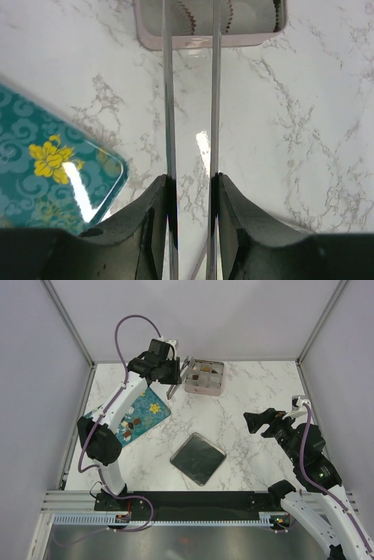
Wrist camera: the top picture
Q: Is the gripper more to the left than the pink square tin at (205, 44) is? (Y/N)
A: Y.
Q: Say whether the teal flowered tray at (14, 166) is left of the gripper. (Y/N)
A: Y.
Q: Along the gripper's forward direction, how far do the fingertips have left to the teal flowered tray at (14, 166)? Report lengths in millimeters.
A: 105
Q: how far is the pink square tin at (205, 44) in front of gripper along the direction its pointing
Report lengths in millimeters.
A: 239
